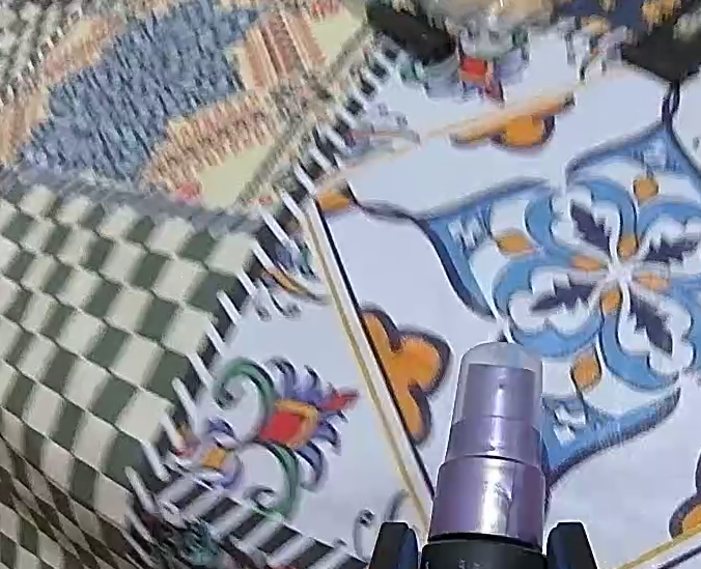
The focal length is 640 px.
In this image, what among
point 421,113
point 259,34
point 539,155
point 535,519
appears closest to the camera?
point 535,519

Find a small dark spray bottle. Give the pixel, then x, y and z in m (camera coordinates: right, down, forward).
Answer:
(481, 531), at (0.024, 0.046, 0.111)

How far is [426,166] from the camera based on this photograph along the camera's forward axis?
0.201 meters

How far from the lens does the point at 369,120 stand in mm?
220

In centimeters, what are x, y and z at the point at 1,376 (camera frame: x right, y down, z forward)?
(-13.4, 2.9, 21.6)

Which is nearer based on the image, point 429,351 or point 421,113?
point 429,351

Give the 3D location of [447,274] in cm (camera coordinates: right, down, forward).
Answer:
(2.7, -0.3, 17.8)

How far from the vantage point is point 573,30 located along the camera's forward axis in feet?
0.717

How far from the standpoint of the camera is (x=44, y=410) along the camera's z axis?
20.0 centimetres

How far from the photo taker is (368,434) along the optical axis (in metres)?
0.161

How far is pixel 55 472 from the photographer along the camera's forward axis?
0.630 feet

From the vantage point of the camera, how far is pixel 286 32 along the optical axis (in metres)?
0.265

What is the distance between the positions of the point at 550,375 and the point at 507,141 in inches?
3.23

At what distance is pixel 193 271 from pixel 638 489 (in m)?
0.150

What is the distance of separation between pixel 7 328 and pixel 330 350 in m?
0.140

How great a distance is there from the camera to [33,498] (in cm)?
21.2

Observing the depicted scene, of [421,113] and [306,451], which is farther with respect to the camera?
[421,113]

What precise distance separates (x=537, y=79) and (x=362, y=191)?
0.241 feet
